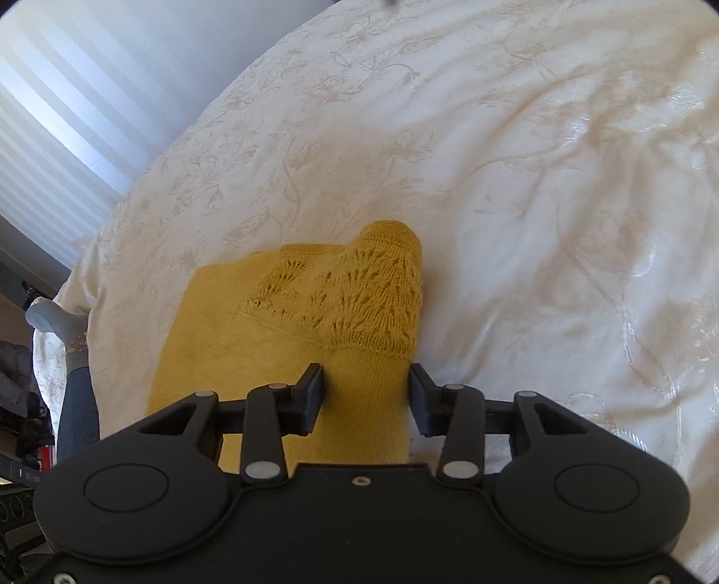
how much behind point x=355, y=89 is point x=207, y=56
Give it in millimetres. 684
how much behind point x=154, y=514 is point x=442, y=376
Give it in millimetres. 113
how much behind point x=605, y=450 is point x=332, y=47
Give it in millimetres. 414
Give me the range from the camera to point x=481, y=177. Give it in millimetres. 193
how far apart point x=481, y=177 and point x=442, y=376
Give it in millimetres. 125
